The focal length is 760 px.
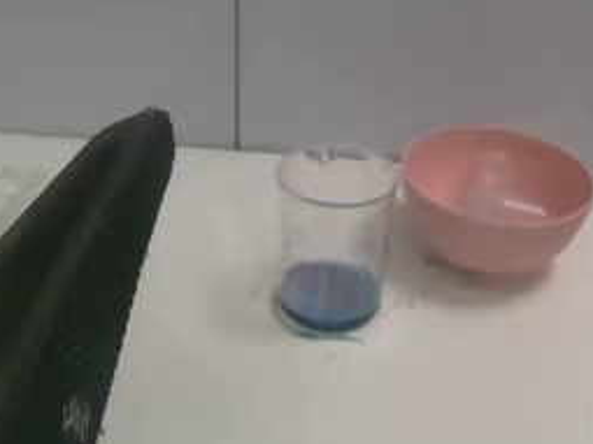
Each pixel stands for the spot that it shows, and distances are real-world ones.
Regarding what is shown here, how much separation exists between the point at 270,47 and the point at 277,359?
0.968 ft

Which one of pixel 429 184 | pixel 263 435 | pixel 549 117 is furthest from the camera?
pixel 549 117

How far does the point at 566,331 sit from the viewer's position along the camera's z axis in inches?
20.46

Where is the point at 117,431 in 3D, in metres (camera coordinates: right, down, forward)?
(-0.098, 0.117, 0.446)

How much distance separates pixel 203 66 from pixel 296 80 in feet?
0.274

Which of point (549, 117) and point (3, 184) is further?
point (549, 117)

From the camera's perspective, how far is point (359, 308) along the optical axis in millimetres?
510

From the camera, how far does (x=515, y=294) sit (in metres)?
0.554

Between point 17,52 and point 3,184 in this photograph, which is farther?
point 17,52

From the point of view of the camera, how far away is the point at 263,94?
2.268ft

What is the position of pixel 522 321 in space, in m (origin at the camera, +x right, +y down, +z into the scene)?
(0.161, 0.071, 0.526)

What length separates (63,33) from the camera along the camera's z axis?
678mm

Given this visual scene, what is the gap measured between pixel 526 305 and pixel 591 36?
255 mm

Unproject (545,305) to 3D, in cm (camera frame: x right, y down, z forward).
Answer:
(18.3, 6.1, 54.1)

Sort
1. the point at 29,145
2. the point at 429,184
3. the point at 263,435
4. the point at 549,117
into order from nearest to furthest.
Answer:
the point at 263,435 → the point at 429,184 → the point at 549,117 → the point at 29,145

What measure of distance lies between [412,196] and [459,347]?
0.111 m

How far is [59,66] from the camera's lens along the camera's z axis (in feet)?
2.283

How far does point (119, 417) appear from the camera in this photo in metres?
0.456

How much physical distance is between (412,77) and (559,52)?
0.132m

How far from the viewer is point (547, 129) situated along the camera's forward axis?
679mm

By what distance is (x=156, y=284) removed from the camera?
0.557m

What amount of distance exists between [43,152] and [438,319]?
1.302 ft

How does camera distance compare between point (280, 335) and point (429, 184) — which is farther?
point (429, 184)
